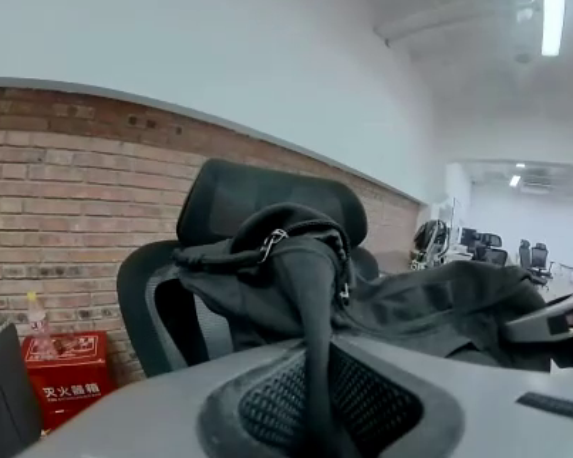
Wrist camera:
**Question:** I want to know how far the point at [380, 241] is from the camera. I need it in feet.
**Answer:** The distance from the camera to the point at [380, 241] is 6.6 feet.

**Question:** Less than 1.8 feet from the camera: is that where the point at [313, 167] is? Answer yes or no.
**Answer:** no

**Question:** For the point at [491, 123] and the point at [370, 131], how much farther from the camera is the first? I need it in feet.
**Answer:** Along the optical axis, the point at [491, 123] is offset behind the point at [370, 131] by 1.4 feet.

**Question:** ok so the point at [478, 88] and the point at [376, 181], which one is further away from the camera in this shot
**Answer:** Depth comparison of the point at [478, 88] and the point at [376, 181]: the farther is the point at [478, 88].

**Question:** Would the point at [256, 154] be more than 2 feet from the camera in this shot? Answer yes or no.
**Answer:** yes

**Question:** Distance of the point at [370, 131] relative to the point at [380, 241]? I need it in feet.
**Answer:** A straight line from the point at [380, 241] to the point at [370, 131] would be 3.5 feet long.

